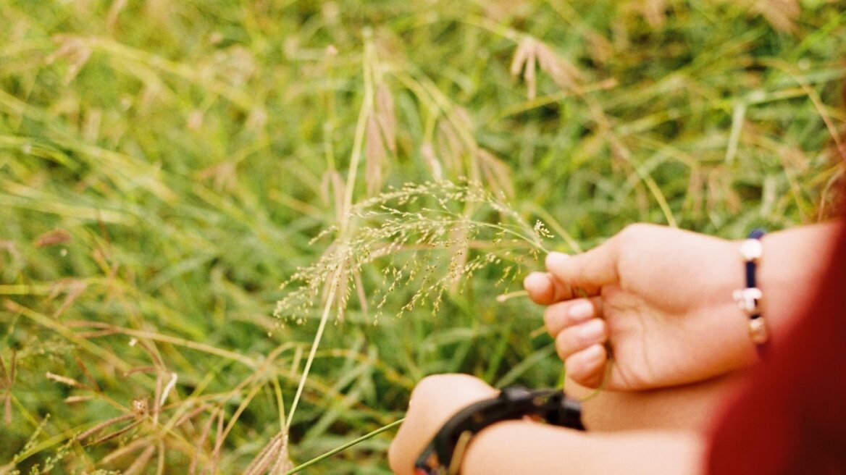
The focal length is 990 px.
the black cord bracelet at column 753, row 292 depth value (centimetres): 44.4
distance between the black cord bracelet at column 753, row 292 and the feathery grass plume at column 414, row 247 (centimetres): 17.6
camera depth of the feathery grass plume at column 414, row 247 (centimetres): 52.9
pixel column 700, row 395 depth (from camera) (centimetres): 46.7
